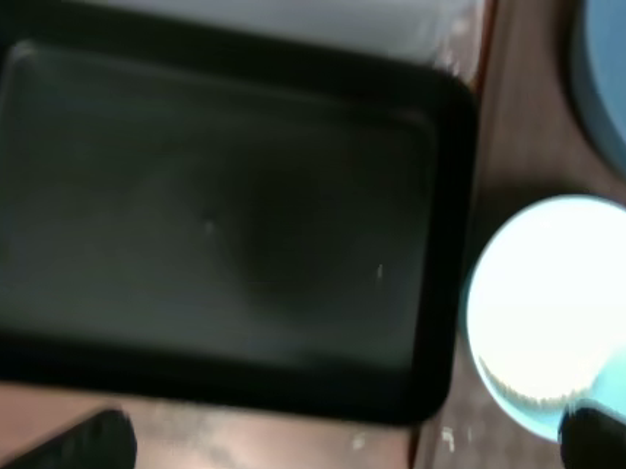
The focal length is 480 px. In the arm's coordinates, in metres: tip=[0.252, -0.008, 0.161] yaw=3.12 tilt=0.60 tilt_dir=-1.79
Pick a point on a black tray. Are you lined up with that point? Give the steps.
Black tray: at (177, 212)
Where the gripper would land, going straight down: (300, 365)
Gap right in the image: about -0.070 m
Gap up in the image: about 0.084 m
Image right, in the arm's axes = (cos(yaw), sin(yaw)) = (cos(3.12), sin(3.12)) = (-1.000, 0.022)
Image up, in the arm's axes = (-sin(yaw), cos(yaw)) = (-0.022, -1.000)
Move = gap right * image right + gap up * image up = -0.070 * (-1.000, 0.022) + 0.084 * (-0.022, -1.000) = (0.068, -0.086) m
New position = tip + move = (0.252, -0.008) + (0.068, -0.086) = (0.320, -0.094) m
Length of the move = sqrt(0.068^2 + (-0.086)^2) = 0.110 m
Lined up (within 0.02 m)? 0.110 >= 0.02, so no
